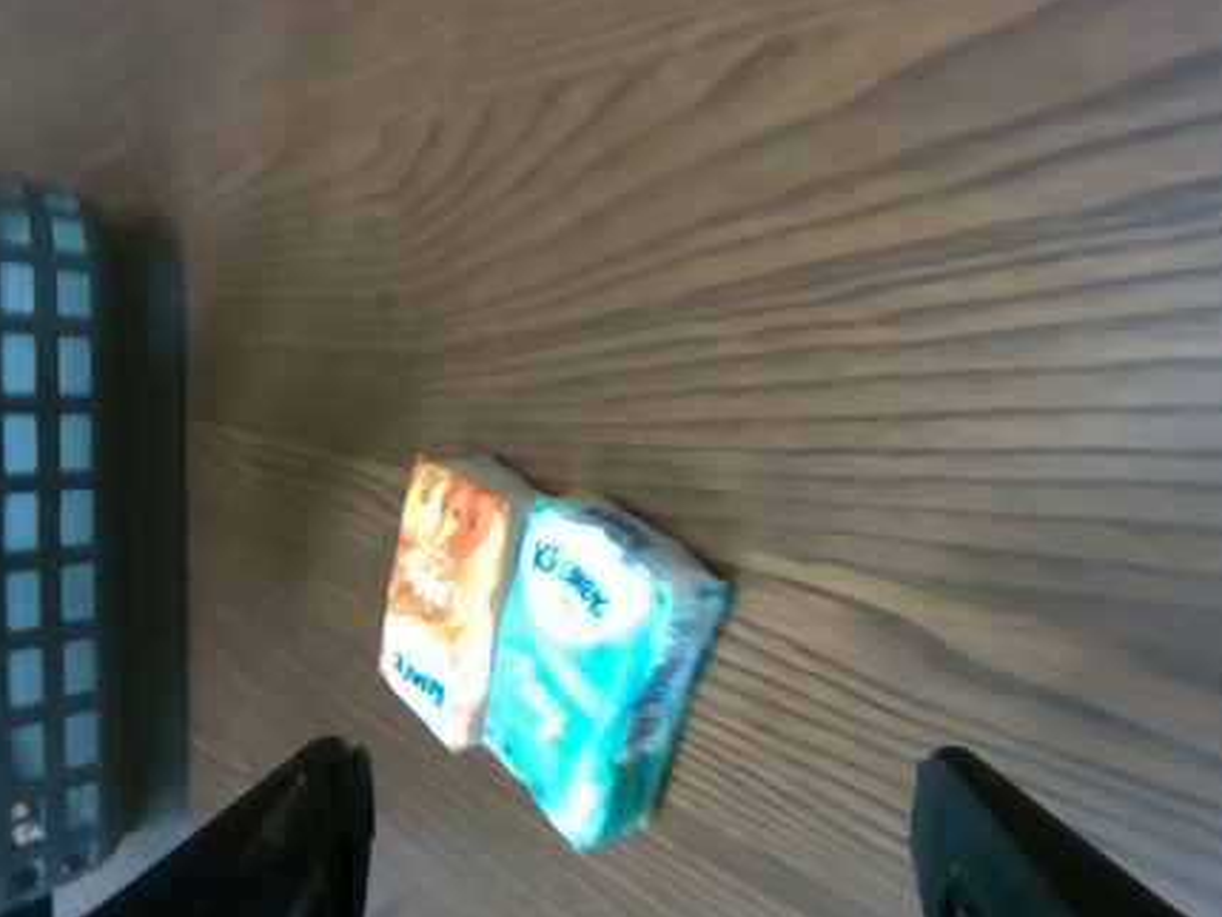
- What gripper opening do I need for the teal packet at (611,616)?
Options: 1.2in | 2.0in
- 2.0in
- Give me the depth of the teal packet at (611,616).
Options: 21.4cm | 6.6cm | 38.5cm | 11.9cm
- 21.4cm
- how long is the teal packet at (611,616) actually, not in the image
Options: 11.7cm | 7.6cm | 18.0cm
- 7.6cm
